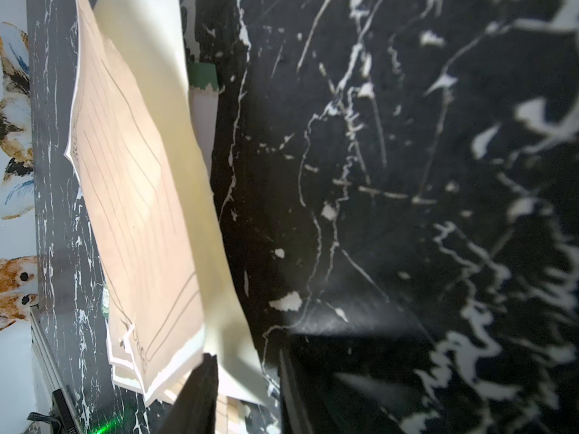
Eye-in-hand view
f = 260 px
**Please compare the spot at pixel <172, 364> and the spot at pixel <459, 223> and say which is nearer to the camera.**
the spot at pixel <459, 223>

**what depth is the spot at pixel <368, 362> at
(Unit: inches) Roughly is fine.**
3 inches

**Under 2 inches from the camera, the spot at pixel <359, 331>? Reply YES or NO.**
NO

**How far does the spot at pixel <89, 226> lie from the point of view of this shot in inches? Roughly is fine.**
8 inches

